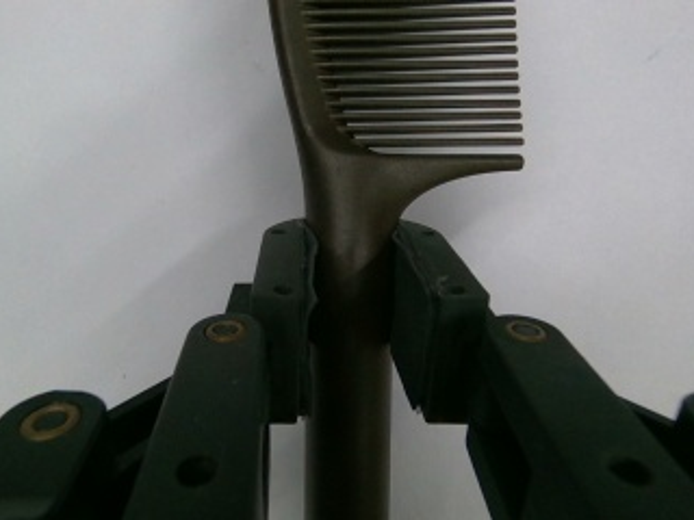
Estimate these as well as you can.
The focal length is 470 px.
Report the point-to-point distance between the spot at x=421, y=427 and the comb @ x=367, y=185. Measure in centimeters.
7.1
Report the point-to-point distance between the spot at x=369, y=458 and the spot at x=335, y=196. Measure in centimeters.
5.4
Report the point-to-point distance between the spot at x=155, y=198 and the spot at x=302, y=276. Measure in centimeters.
6.6
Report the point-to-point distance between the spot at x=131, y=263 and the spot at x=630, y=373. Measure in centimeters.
13.8
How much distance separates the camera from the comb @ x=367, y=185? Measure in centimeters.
9.3
